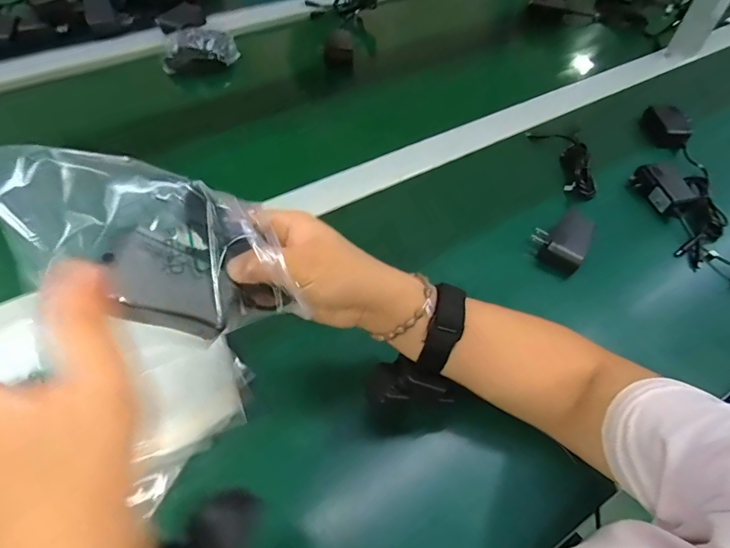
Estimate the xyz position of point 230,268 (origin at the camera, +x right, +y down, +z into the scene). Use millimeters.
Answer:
(-79, -3, 265)

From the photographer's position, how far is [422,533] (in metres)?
0.343

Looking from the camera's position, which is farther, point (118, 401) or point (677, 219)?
point (677, 219)

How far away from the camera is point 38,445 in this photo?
152mm

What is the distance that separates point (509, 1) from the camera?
97.9cm

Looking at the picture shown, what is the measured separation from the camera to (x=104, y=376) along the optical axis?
172mm

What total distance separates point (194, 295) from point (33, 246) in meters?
0.075

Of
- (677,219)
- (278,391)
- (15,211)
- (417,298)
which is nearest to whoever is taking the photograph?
(15,211)

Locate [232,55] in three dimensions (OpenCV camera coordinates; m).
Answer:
(-0.211, -0.352, 0.710)

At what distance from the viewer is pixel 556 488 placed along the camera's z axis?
13.01 inches

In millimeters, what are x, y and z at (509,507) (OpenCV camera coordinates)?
(116, 187, 338)

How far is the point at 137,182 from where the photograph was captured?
242 millimetres

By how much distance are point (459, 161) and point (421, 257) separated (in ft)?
0.567

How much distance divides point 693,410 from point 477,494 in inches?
6.93

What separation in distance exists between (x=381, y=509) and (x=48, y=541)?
0.840 feet

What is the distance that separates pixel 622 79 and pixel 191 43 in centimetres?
85.8

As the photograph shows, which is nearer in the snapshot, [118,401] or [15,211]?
[118,401]

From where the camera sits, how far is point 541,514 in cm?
32.9

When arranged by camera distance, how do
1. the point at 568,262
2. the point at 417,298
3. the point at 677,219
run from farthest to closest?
the point at 677,219
the point at 568,262
the point at 417,298

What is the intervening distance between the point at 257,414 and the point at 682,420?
1.051ft

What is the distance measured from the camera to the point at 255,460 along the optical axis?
37.2 centimetres

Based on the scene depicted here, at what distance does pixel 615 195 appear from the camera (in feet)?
1.833

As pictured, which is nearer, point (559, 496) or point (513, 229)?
point (559, 496)
